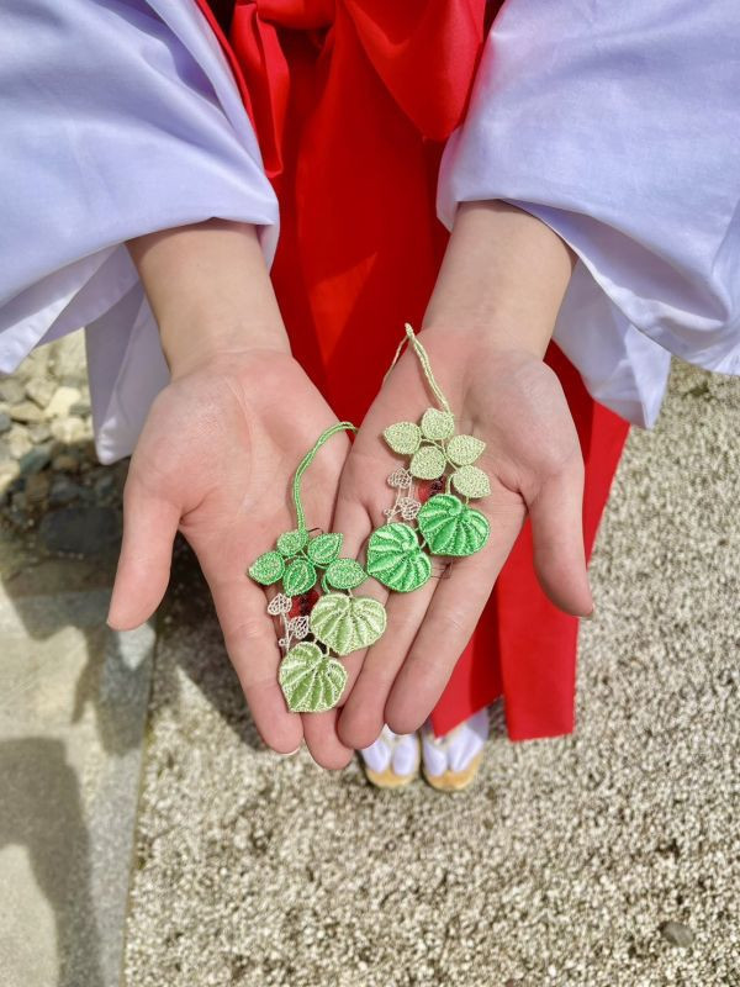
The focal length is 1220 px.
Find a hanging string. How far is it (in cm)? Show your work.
Pixel: (310, 462)
Edges: (299, 529), (337, 422)
Apparent span = sqrt((337 - 299)^2 + (529 - 422)^2) = 114 px
True span ≈ 4.7 cm
Depth = focal length * true span / apparent span = 1220 * 4.7 / 114 = 50.3 cm
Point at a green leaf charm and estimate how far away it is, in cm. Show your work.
Pixel: (347, 622)
Edges: (311, 622), (385, 622)
Apparent span = 385 - 311 = 74 px
True span ≈ 3.0 cm
Depth = focal length * true span / apparent span = 1220 * 3.0 / 74 = 49.5 cm
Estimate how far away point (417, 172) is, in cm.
50.8
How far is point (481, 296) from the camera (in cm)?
49.0
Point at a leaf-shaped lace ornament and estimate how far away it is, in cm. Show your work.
Pixel: (326, 612)
Edges: (316, 711), (326, 429)
Apparent span = sqrt((326 - 316)^2 + (711 - 429)^2) = 282 px
True span ≈ 11.5 cm
Depth = focal length * true span / apparent span = 1220 * 11.5 / 282 = 49.8 cm
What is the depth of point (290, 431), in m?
0.508
